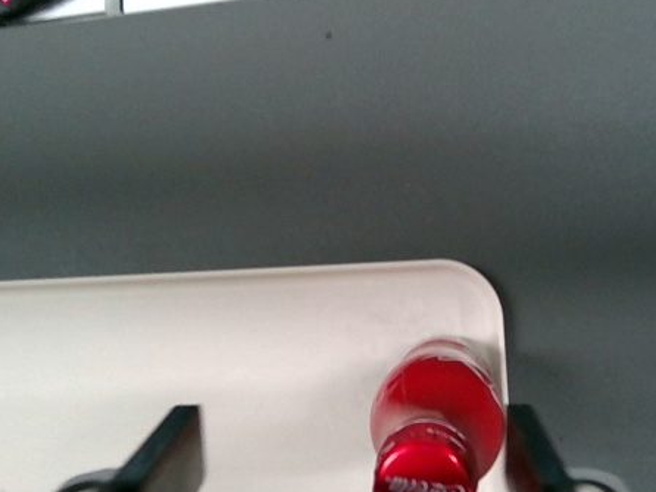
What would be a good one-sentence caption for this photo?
A red bottle sits in the corner of a pale tray on a dark grey surface, between two gripper fingers.
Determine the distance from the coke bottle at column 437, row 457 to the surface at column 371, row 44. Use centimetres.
approximately 27.1 centimeters
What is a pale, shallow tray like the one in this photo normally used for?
Holding or carrying things
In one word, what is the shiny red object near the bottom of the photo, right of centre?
Bottle
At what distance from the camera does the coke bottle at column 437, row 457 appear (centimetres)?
approximately 15.7 centimeters
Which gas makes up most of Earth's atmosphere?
Nitrogen
